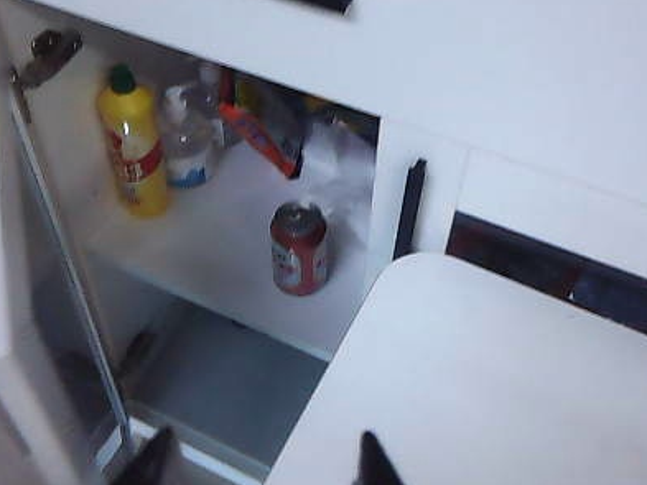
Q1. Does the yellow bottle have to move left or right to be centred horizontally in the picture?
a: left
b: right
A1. b

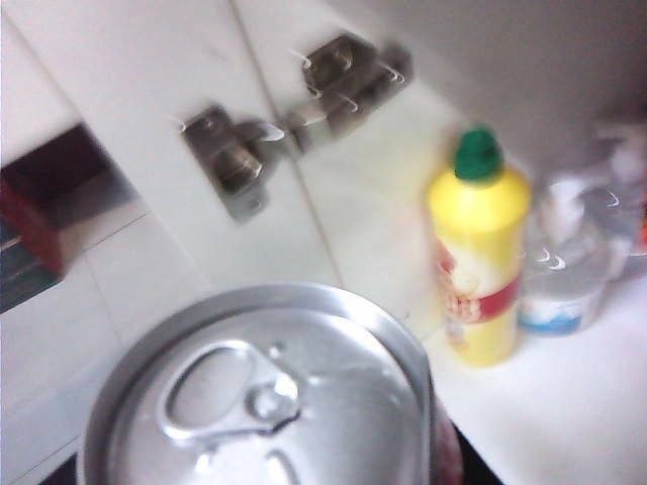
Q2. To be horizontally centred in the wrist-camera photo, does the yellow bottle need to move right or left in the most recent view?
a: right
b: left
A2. b

